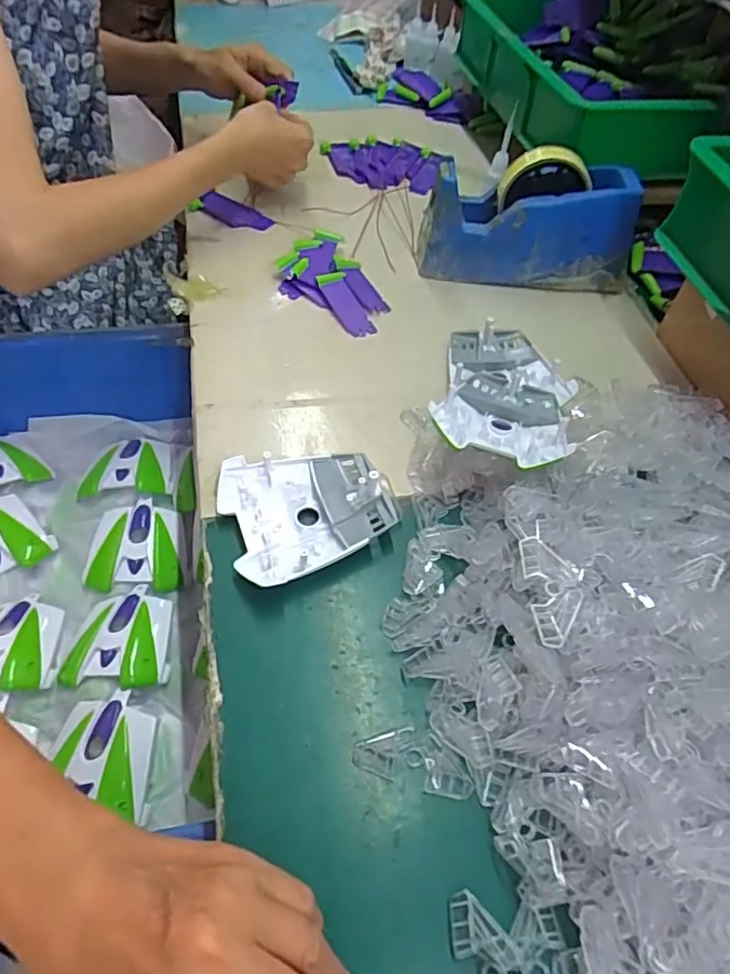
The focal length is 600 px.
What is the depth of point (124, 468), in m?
0.65
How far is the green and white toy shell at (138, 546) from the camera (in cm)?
60.6
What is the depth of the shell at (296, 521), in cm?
41.8
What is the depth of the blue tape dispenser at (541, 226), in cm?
58.2
